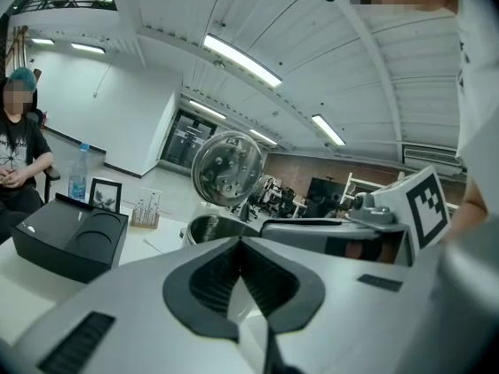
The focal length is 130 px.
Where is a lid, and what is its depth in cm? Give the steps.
Pixel: (227, 163)
Opposite edges: (226, 132), (226, 206)
Size in the image = 206 - 132 = 74 px
Actual size: about 12.1 cm
Depth = focal length * actual size / size in the image = 130 * 12.1 / 74 = 21.3 cm
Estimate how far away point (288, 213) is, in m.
3.994
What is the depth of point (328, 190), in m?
3.388
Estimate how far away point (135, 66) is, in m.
2.264
